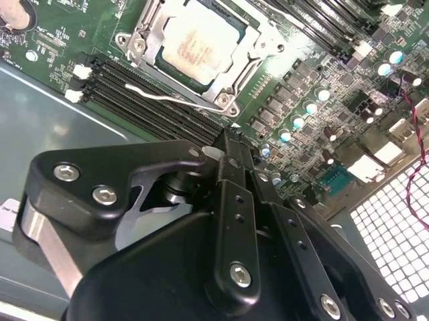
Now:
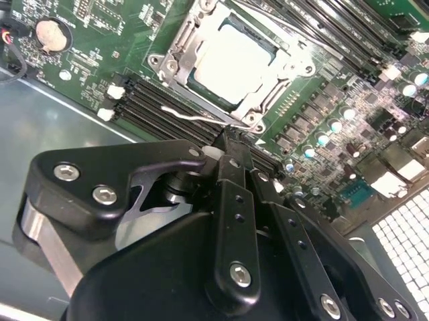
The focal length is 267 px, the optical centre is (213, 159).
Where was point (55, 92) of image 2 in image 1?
[22, 73]
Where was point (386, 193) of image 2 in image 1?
[363, 178]
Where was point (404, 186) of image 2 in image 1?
[382, 170]
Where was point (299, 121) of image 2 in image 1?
[272, 103]
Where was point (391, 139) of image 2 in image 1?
[367, 121]
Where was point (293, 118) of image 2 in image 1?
[268, 100]
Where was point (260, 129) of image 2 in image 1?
[234, 112]
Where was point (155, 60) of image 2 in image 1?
[123, 40]
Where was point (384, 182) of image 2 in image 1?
[360, 166]
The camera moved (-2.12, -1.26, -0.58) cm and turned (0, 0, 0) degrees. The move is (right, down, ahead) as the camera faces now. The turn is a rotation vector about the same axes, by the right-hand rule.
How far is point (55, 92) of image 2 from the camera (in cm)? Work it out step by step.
Match in image 1: (22, 73)
Lens distortion: small
Corrected for the turn = (22, 73) rotated by (0, 0, 0) degrees = (22, 73)
Disparity in x = 22 - 55 = -33 px
Pixels from centre = 22 - 213 = -191 px
Depth = (focal length × move right - pixels from centre × move ahead) / disparity = (267 × (-2.12) - (-191) × (-0.58)) / (-33) = (-566.04 - 110.78) / (-33) = -676.82 / (-33) = 20.5 cm
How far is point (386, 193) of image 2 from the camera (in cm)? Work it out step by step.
Match in image 1: (363, 178)
Lens distortion: small
Corrected for the turn = (363, 178) rotated by (0, 0, 0) degrees = (363, 178)
Disparity in x = 363 - 386 = -23 px
Pixels from centre = 363 - 213 = 150 px
Depth = (focal length × move right - pixels from centre × move ahead) / disparity = (267 × (-2.12) - 150 × (-0.58)) / (-23) = (-566.04 - (-87)) / (-23) = -479.04 / (-23) = 20.8 cm
